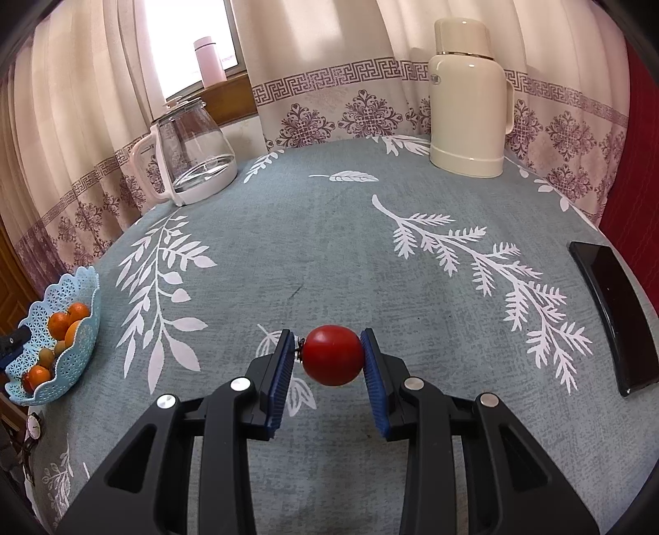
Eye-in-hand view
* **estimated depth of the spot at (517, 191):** 25.8 cm
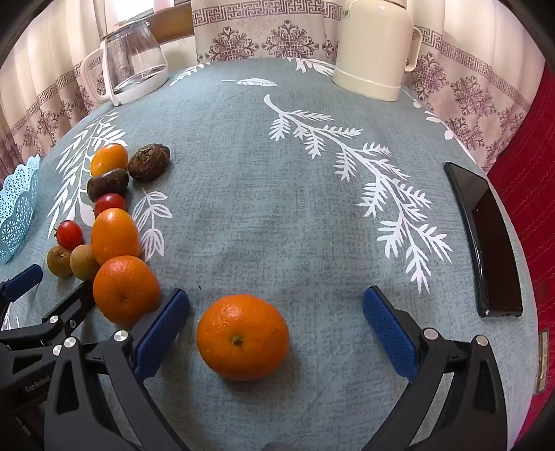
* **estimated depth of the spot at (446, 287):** 10.6 cm
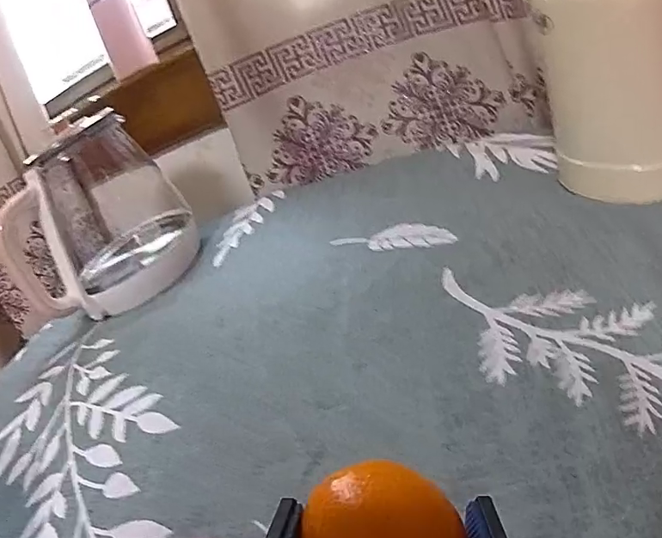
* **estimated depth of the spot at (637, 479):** 16.1 cm
